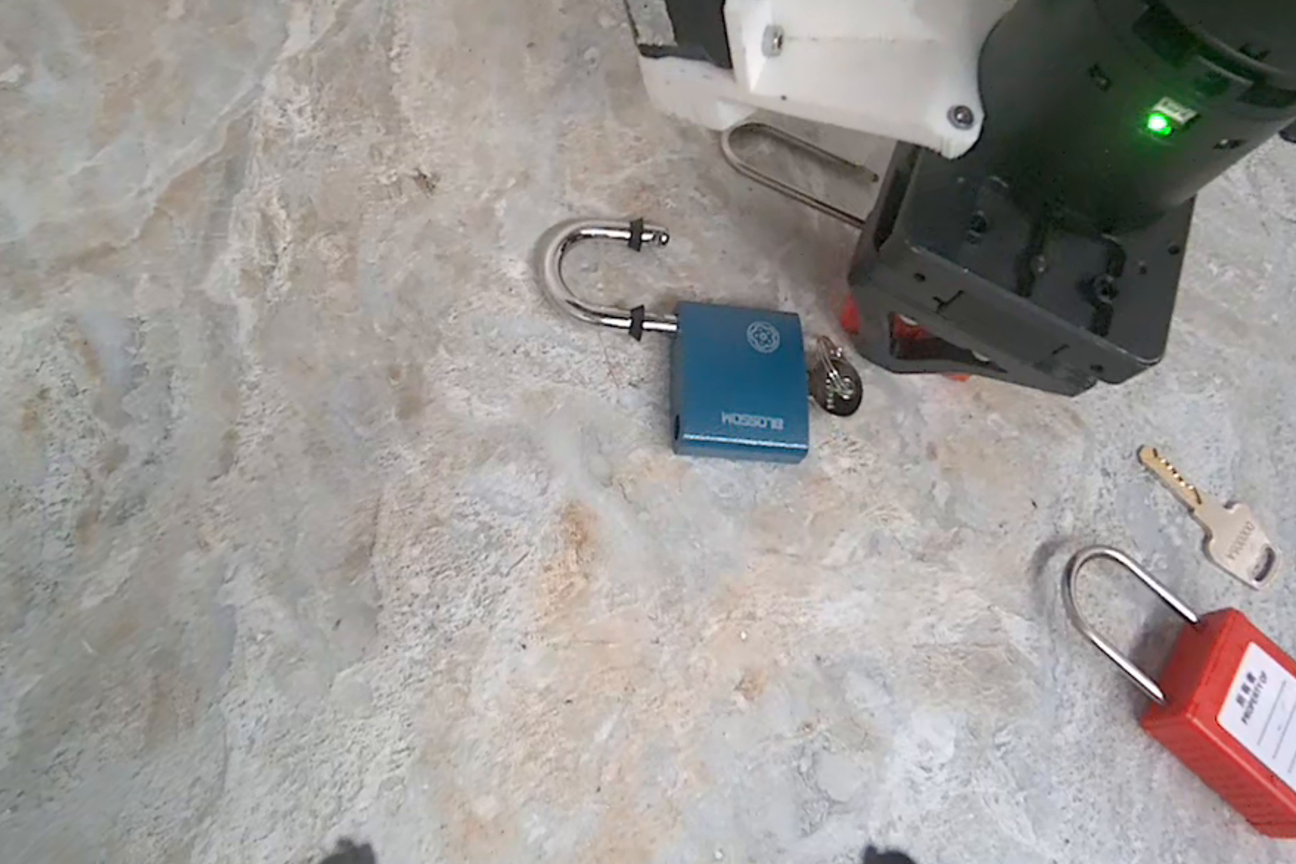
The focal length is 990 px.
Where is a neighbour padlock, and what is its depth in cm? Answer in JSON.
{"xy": [1249, 717], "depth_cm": 27.6}
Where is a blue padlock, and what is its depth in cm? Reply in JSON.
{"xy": [737, 348], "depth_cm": 29.7}
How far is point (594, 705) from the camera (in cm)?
26.5
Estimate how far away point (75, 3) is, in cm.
32.2
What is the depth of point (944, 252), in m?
0.223
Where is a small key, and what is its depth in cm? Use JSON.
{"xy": [1240, 546], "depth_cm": 32.0}
